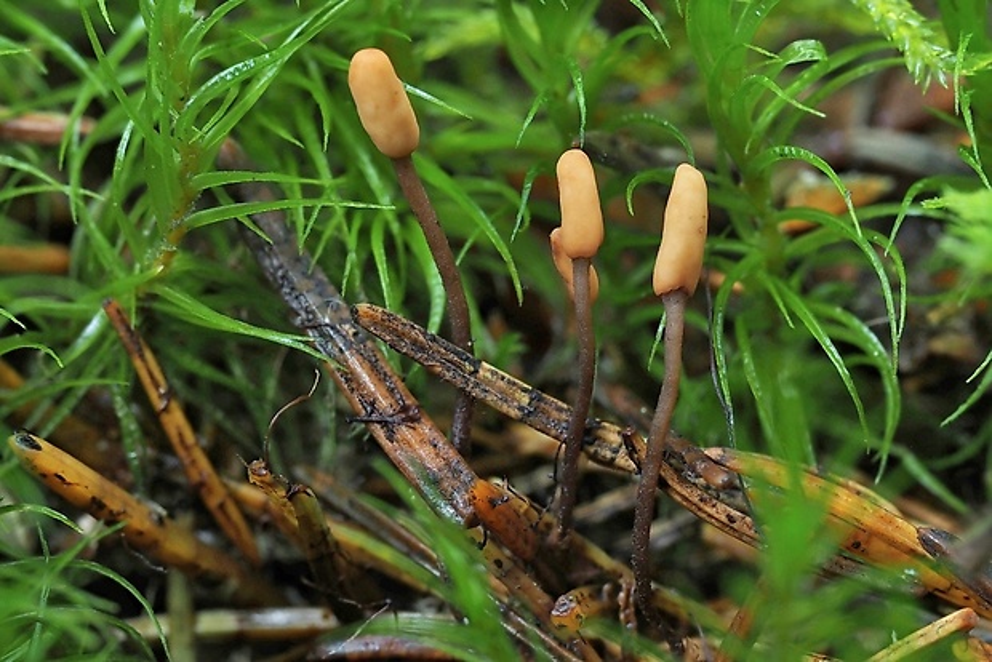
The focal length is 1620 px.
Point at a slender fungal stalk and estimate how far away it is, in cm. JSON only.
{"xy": [399, 147], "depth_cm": 4.5}
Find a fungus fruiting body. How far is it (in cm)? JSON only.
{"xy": [672, 298], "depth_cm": 4.4}
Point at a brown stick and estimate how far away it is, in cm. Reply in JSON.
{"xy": [181, 437], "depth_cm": 5.0}
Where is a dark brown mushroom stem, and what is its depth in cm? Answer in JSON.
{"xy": [656, 458], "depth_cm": 4.4}
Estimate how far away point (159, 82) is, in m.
0.05
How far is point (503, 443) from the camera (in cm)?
5.6
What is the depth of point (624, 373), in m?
0.06
